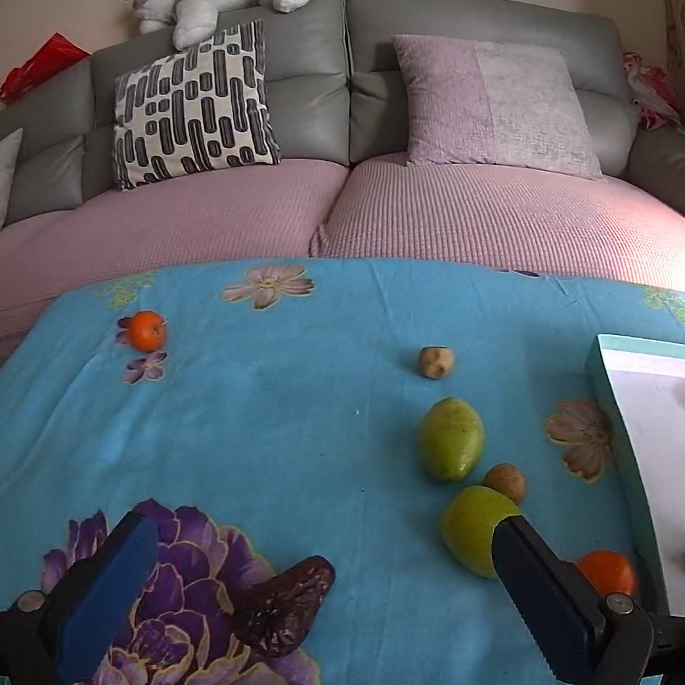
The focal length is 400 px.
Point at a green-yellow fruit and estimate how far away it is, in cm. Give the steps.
Position in the image: (451, 437)
Edges: (423, 417), (477, 462)
Apparent size = √((477 - 423)² + (462 - 417)²) = 70 px
Physical size ≈ 3.9 cm
Distance = focal length × physical size / apparent size = 400 × 3.9 / 70 = 22.3 cm
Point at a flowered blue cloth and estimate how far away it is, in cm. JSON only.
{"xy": [261, 437], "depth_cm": 25.4}
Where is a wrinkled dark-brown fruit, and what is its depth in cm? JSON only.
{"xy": [276, 614], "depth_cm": 15.4}
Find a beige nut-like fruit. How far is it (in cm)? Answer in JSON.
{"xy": [437, 359], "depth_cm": 26.7}
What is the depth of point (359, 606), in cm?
17.5
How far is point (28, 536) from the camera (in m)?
0.20
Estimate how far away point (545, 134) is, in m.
0.55
